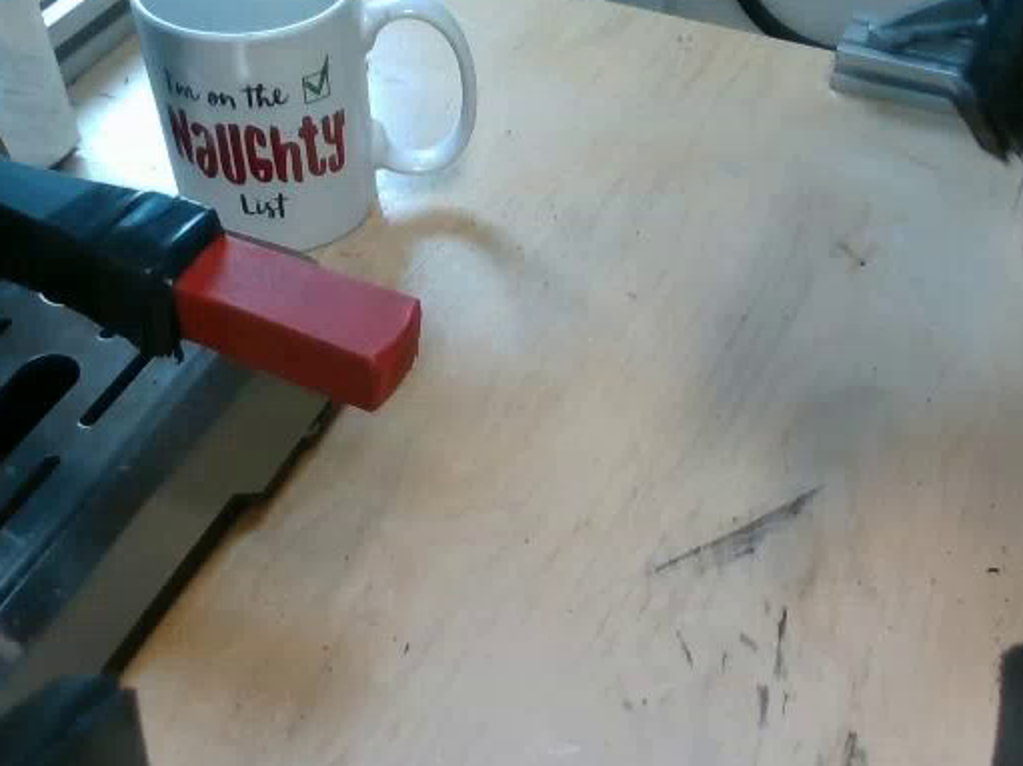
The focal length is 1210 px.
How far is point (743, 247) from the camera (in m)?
0.499
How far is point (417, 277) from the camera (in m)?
0.482
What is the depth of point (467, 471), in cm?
41.6
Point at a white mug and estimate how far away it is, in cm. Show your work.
Location: (265, 111)
Edge pixels: (157, 110), (475, 110)
Size in pixels = 475 - 157 = 318 px
Actual size ≈ 12.2 cm
Depth = focal length · actual size / size in pixels = 1210 · 12.2 / 318 = 46.4 cm
